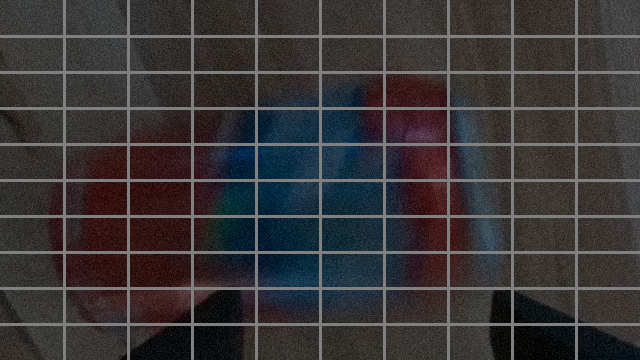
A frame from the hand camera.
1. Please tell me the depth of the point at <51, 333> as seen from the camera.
9.0 inches.
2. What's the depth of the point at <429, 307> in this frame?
9.4 inches.
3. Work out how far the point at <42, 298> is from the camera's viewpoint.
8.8 inches.
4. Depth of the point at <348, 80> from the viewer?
8.3 inches.
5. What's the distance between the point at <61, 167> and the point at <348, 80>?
4.4 inches.
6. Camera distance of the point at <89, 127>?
8.2 inches.
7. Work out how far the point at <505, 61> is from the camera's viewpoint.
8.4 inches.
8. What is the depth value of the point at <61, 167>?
8.3 inches.
